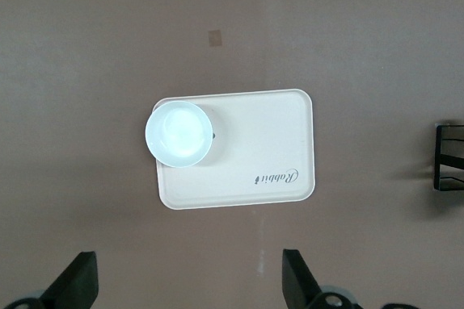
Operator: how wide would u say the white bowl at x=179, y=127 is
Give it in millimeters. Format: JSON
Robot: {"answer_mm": 119}
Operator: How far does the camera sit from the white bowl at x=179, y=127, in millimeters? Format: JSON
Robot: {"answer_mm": 591}
